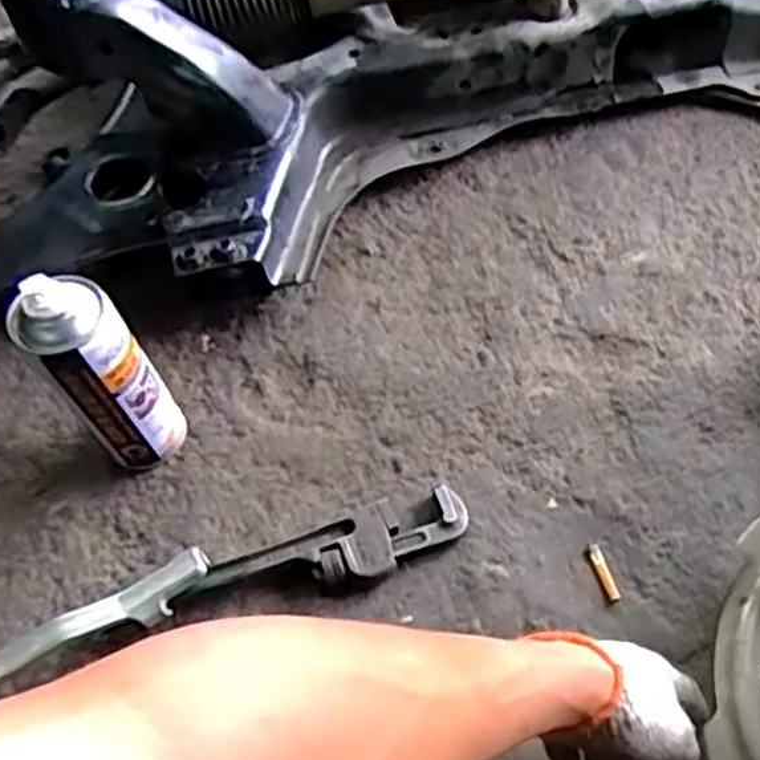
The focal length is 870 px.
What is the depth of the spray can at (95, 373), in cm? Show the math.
Edges: (24, 278), (174, 454)
True size ≈ 16.8 cm
Apparent size = sqrt((174 - 24)^2 + (454 - 278)^2) = 231 px
Depth = focal length * true size / apparent size = 870 * 16.8 / 231 = 63.3 cm
